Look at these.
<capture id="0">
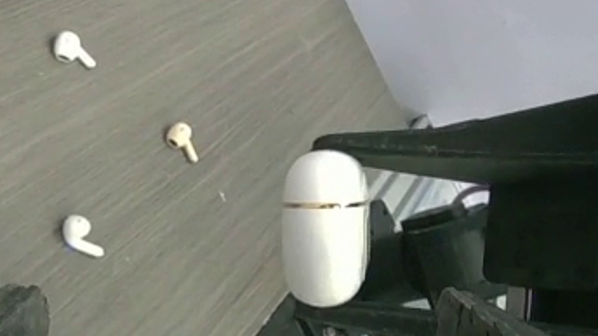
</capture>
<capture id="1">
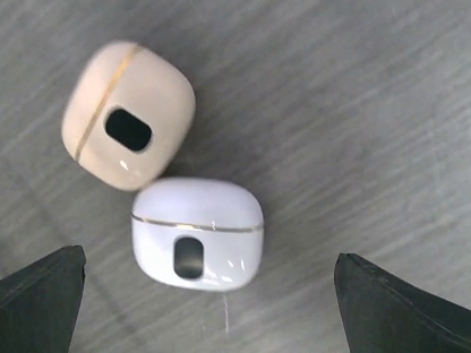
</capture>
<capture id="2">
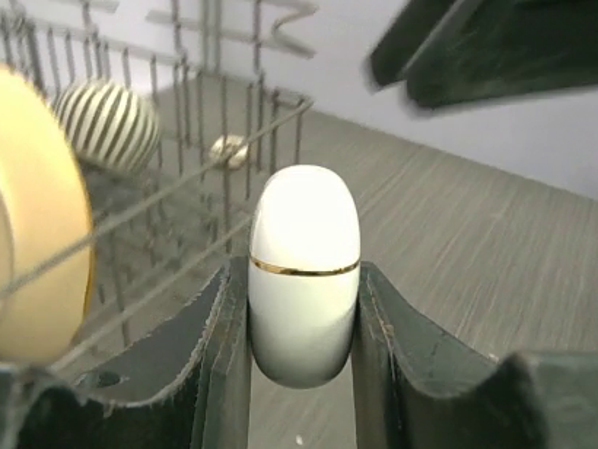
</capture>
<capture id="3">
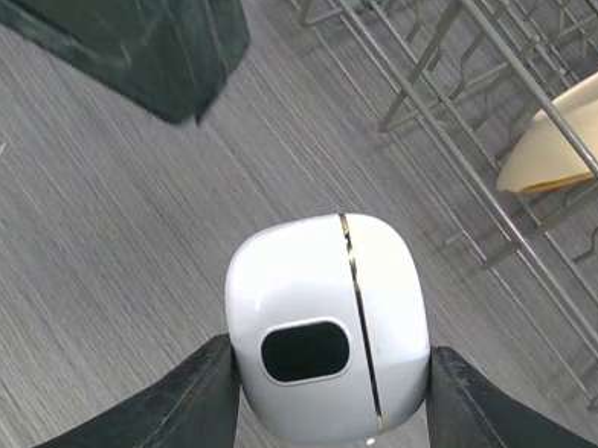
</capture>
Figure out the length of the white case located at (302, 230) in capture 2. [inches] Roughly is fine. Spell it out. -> Two inches
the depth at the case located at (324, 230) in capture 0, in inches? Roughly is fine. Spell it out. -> Seven inches
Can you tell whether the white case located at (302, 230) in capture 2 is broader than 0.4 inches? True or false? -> True
